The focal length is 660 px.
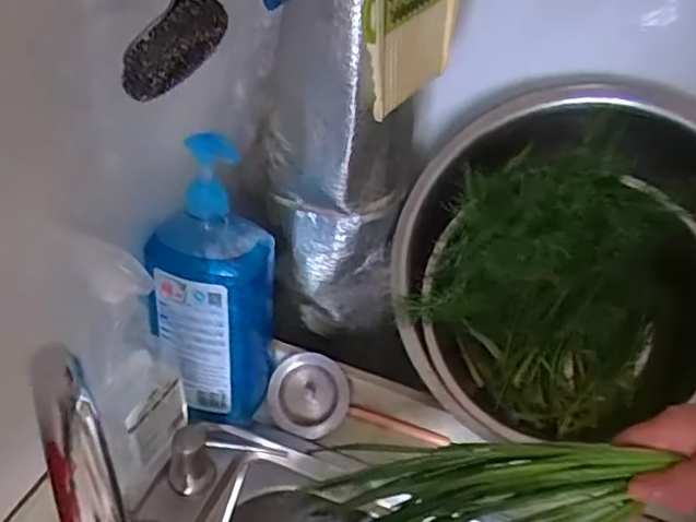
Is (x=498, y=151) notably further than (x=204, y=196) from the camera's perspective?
Yes

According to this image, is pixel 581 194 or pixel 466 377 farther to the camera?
pixel 466 377

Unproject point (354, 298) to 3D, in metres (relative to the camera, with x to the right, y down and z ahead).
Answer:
(0.007, 0.041, 0.712)

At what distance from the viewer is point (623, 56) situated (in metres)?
0.81

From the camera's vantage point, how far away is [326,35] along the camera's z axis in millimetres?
534

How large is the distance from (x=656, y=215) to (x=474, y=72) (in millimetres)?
334

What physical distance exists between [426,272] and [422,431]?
0.17m

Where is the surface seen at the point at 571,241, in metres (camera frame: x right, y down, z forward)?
(0.211, -0.018, 0.621)

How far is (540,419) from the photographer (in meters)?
0.65

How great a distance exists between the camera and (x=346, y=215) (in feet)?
2.10

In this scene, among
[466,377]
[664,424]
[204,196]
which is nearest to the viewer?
[664,424]

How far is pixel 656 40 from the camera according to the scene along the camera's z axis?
776mm

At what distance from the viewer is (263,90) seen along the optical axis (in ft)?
2.18

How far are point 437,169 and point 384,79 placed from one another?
168 millimetres

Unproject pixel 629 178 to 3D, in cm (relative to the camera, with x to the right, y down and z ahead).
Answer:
(27.0, -7.9, 63.1)

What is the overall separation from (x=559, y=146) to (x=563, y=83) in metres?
0.07

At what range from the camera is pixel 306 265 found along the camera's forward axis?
0.68 meters

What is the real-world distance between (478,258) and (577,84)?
209 millimetres

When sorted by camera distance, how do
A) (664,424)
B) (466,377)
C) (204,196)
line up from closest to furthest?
(664,424) → (204,196) → (466,377)

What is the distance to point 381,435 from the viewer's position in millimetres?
687

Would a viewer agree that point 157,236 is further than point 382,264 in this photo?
No

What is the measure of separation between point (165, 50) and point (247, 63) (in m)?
0.20

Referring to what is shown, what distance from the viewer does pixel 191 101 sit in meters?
0.62
